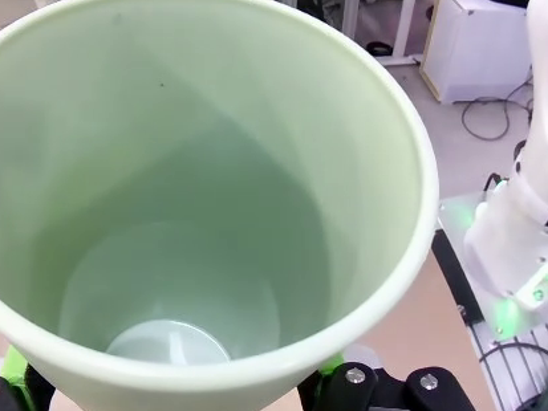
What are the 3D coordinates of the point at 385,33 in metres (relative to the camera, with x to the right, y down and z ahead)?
(0.626, -0.916, 2.463)

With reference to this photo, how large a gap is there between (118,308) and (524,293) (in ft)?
1.936

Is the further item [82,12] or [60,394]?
[60,394]

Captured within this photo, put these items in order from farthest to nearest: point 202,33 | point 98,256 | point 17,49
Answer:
1. point 98,256
2. point 202,33
3. point 17,49

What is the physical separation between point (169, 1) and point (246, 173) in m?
0.052

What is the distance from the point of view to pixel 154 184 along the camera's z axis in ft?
0.458

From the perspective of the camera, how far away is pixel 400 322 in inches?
17.31

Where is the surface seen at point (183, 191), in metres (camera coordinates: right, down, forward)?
(-0.027, -0.004, 0.143)

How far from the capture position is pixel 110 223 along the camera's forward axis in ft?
0.466

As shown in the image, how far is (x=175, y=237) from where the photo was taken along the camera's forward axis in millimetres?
155

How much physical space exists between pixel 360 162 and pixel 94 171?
0.234 feet

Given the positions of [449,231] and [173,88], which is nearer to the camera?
[173,88]

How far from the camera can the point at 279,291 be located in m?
0.149

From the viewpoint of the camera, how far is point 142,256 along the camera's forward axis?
157mm

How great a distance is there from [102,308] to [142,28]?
9.9 centimetres

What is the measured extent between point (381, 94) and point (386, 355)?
369 mm

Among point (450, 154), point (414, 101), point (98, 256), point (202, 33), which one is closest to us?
point (202, 33)

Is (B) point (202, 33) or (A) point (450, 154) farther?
(A) point (450, 154)

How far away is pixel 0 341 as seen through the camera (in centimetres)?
38.0

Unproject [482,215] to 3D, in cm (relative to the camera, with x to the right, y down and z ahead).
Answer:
(29.8, 1.7, 64.5)

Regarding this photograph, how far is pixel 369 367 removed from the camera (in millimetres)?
110

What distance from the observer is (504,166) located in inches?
73.36

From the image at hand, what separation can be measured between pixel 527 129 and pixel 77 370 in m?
2.339
